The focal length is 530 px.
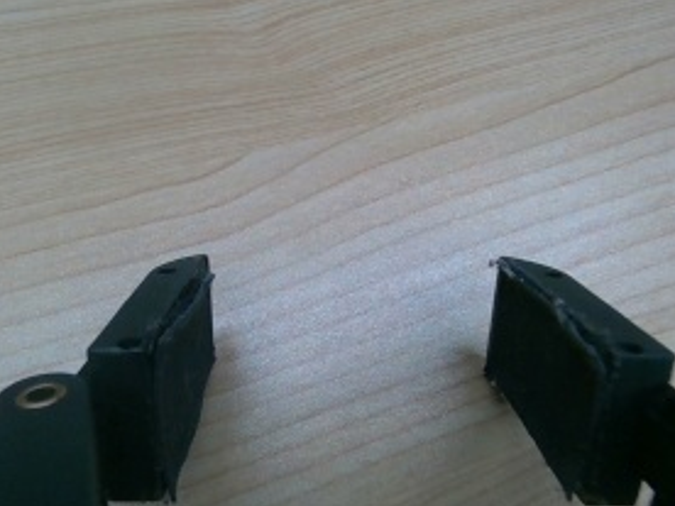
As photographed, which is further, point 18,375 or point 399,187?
point 399,187

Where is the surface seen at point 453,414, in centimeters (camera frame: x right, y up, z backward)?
(2.2, -3.1, -10.3)

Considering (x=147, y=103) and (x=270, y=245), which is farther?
(x=147, y=103)

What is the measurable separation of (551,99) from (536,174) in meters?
0.029

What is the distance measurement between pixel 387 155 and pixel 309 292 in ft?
0.145

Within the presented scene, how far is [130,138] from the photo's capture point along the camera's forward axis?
0.136m

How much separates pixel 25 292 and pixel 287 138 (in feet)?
0.238

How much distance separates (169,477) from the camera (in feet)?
0.227

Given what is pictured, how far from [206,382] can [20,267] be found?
5.3 centimetres

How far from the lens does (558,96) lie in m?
0.152

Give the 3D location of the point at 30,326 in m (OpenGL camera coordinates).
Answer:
(-0.065, -0.016, -0.107)

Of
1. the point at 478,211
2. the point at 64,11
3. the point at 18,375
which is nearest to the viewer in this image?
the point at 18,375

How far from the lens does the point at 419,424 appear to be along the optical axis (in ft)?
0.333

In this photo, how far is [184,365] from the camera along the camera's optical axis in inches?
2.96

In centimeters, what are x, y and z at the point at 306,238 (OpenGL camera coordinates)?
(-0.7, 0.3, -12.3)

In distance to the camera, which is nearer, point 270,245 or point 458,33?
point 270,245

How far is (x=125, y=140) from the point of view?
5.35 inches

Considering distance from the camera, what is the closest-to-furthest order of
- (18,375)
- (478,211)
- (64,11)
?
(18,375) < (478,211) < (64,11)

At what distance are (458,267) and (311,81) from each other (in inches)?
2.70

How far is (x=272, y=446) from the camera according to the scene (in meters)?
0.098

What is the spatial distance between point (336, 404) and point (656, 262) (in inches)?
3.15

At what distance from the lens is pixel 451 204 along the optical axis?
13.0 centimetres

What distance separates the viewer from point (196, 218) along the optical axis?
0.407ft
